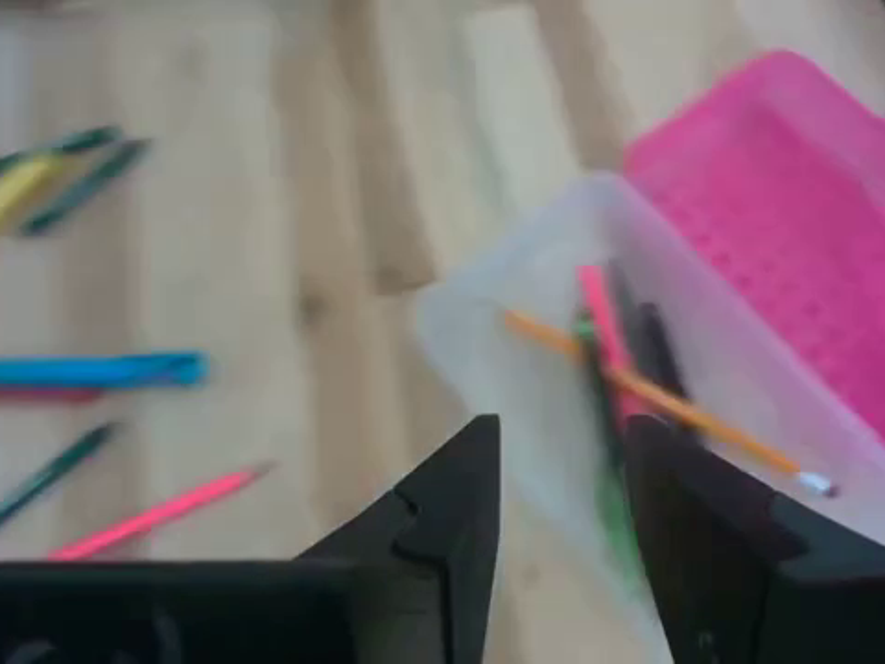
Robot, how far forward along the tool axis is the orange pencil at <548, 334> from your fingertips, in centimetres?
Around 20.0 cm
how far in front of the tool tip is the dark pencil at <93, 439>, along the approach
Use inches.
Around 6.8 in
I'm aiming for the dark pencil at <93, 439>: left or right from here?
Left
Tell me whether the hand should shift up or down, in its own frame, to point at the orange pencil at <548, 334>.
Down
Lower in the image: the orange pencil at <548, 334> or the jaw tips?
The jaw tips
